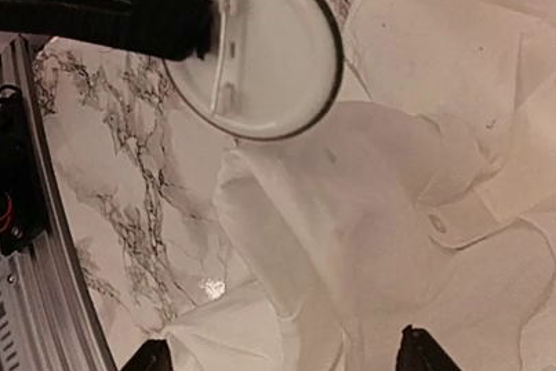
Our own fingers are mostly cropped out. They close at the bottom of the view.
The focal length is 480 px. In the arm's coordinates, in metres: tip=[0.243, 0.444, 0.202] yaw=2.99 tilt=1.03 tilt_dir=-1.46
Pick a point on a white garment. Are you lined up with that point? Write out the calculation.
White garment: pixel (520, 203)
Where the gripper would land if lowered vertically: (406, 359)
Offset right in the picture ≈ 0.076 m
Offset up in the picture ≈ 0.074 m
Picture right, in the arm's axes = (cos(yaw), sin(yaw)) = (cos(2.99), sin(2.99)) = (-0.989, 0.151)
Picture up, in the arm's axes = (-sin(yaw), cos(yaw)) = (-0.151, -0.989)
Move = offset right × picture right + offset up × picture up = 0.076 × (-0.989, 0.151) + 0.074 × (-0.151, -0.989) = (-0.086, -0.062) m
New position = tip + move = (0.243, 0.444) + (-0.086, -0.062) = (0.157, 0.382) m
Distance to move = √((-0.086)² + (-0.062)²) = 0.106 m
Lined up (within 0.02 m)? 0.106 ≥ 0.02, so no
